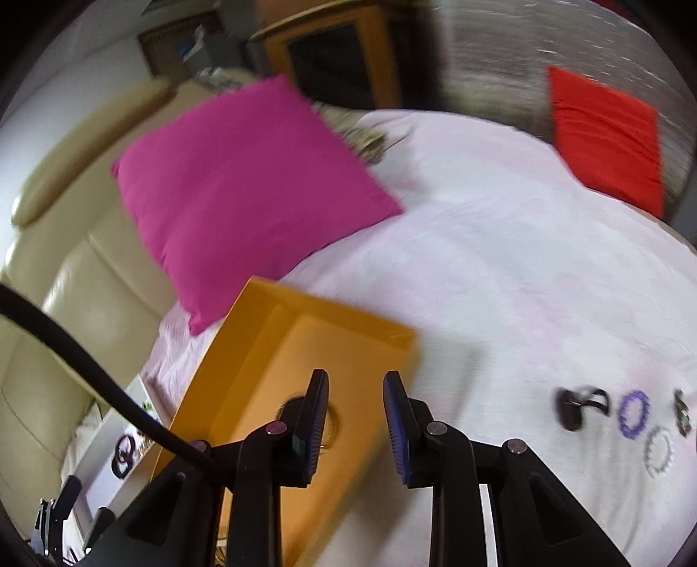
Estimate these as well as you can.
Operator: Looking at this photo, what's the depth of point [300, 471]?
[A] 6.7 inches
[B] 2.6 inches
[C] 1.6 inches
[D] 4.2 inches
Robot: B
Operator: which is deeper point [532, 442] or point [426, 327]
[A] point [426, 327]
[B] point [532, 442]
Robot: A
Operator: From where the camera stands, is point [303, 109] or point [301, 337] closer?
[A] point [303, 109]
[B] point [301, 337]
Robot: B
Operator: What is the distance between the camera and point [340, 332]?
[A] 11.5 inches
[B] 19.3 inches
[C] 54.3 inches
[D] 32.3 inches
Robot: A
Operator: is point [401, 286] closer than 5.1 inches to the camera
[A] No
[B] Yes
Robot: A
